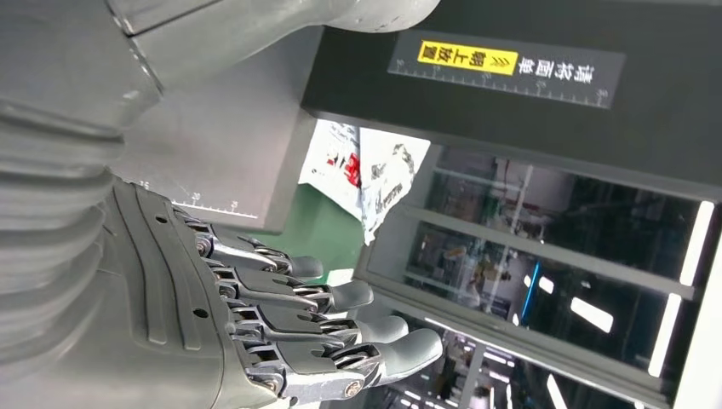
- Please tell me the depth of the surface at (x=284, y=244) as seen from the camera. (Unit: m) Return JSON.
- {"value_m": 0.509}
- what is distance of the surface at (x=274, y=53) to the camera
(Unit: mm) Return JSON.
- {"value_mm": 336}
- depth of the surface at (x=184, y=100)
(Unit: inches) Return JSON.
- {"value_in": 10.5}
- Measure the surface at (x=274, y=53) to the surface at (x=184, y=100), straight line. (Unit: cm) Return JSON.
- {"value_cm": 10.6}
